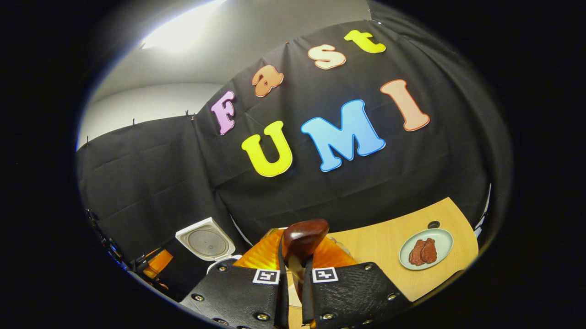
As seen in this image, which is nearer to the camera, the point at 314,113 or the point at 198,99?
the point at 314,113

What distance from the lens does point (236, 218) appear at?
1.212 metres

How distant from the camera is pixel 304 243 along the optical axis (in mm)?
91

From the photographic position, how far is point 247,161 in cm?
100.5

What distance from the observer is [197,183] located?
1.111m

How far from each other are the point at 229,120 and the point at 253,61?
1889 mm

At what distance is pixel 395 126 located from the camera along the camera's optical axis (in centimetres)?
54.0

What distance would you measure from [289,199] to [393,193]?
596 mm

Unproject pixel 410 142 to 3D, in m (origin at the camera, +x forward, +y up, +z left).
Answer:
(0.514, 0.131, -0.539)

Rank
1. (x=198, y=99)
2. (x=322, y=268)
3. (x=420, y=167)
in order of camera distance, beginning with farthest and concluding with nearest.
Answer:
(x=198, y=99) → (x=420, y=167) → (x=322, y=268)

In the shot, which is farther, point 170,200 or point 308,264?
point 170,200

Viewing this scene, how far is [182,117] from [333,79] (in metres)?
1.503

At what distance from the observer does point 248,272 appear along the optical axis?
6.9 centimetres

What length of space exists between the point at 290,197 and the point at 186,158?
1.038 meters

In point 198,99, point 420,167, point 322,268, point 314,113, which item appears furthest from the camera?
point 198,99

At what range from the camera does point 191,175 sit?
1090mm

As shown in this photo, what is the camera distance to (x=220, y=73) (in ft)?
6.095

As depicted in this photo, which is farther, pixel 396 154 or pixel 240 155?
pixel 240 155

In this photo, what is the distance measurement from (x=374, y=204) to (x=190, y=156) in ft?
4.906

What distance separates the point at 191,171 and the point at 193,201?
0.311m

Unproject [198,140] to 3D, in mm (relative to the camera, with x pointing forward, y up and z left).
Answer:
(1247, 308, 976)

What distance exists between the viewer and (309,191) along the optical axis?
811 mm

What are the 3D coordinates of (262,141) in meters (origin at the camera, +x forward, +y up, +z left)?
(0.912, 0.187, 0.201)
